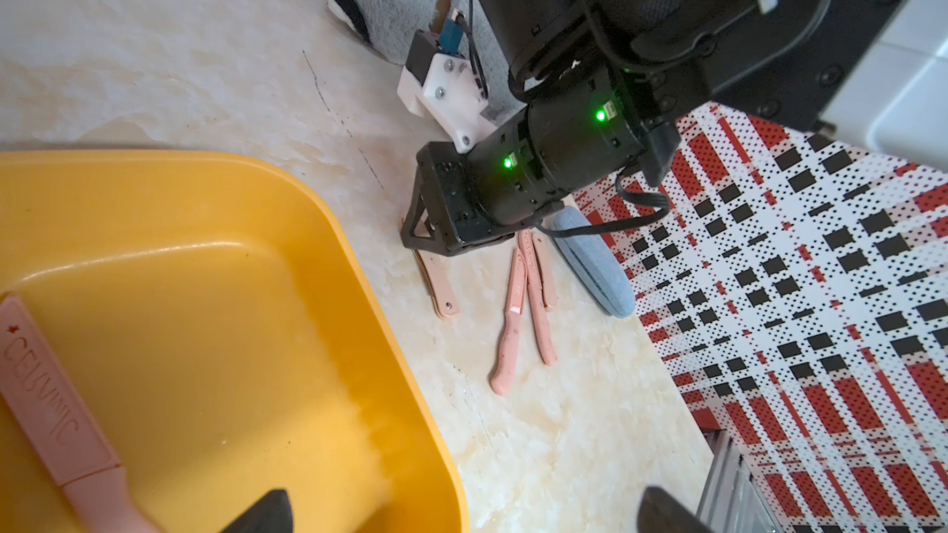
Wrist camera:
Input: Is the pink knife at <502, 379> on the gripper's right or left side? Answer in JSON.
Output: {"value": "right"}
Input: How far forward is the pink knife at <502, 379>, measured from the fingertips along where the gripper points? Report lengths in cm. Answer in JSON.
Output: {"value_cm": 19.6}
